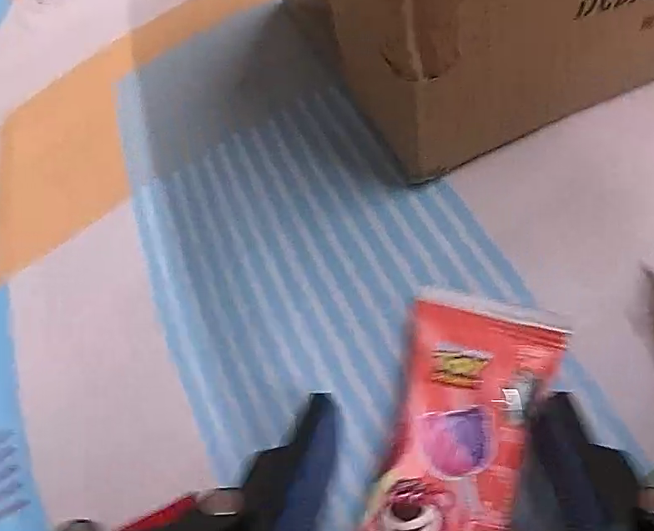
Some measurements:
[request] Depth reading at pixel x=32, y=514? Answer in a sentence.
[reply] That's 137mm.
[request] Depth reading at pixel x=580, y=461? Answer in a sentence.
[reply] That's 83mm.
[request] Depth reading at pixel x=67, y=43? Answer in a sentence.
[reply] That's 274mm.
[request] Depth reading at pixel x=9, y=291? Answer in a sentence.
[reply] That's 184mm.
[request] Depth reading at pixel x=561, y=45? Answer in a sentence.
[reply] That's 120mm.
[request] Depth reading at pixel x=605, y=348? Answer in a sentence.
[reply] That's 118mm.
